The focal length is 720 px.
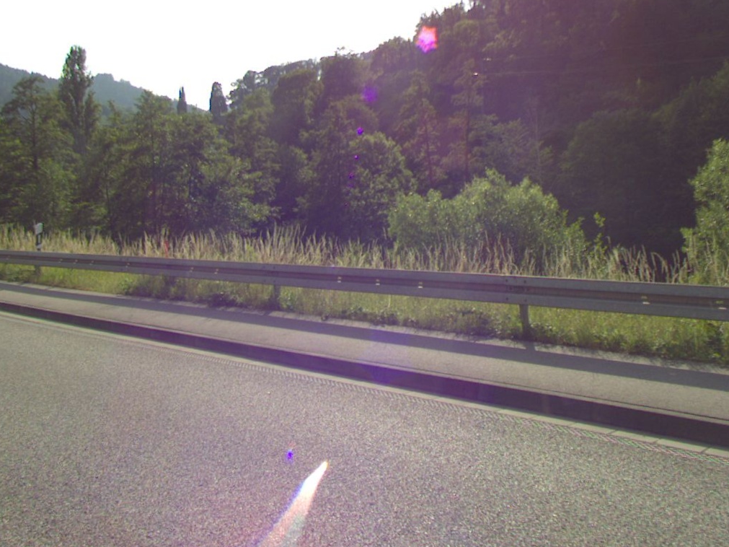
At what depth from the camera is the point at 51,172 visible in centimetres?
4968

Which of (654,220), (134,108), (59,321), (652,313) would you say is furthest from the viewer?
(654,220)

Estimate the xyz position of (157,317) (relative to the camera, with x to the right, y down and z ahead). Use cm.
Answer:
(-289, 60, 995)

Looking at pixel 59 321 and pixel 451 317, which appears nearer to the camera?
pixel 451 317

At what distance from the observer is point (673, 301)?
6909mm

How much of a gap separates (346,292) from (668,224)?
57561mm

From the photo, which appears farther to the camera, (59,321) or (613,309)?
(59,321)

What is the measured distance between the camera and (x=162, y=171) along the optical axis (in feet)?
134

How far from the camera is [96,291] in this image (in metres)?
13.6

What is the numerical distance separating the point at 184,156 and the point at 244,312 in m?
30.7

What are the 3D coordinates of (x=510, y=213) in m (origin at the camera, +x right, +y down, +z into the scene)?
(5.07, -2.07, 25.33)

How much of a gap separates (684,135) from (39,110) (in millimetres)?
53473

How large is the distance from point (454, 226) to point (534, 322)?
14286 millimetres

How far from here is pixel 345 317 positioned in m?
9.10

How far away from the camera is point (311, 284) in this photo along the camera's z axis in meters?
10.0

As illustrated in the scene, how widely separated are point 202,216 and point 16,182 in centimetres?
1623

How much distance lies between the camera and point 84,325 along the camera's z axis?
10.5 m

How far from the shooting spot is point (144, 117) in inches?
1598

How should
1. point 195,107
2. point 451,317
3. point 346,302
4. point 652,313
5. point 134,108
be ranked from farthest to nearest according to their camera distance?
point 195,107 > point 134,108 > point 346,302 > point 451,317 > point 652,313

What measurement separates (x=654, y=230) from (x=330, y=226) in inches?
1288

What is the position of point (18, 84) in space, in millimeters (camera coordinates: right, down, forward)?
(-26974, -14260, 54016)

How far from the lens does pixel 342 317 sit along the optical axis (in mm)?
9171
